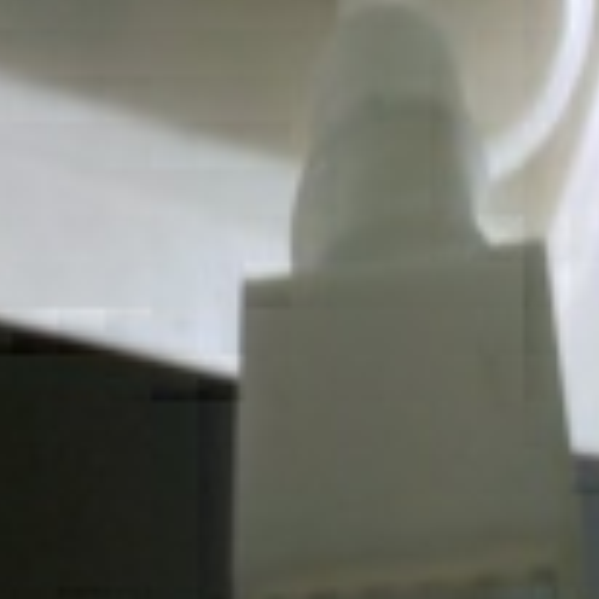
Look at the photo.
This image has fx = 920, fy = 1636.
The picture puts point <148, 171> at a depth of 13.1 cm.
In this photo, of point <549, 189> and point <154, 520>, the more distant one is point <154, 520>.
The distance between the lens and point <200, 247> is 13.7 cm.
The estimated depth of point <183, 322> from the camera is 14.4 cm.
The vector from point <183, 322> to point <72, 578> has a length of 9.8 cm.
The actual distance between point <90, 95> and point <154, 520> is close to 10.0 cm.
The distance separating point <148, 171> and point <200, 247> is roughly 1.1 cm.
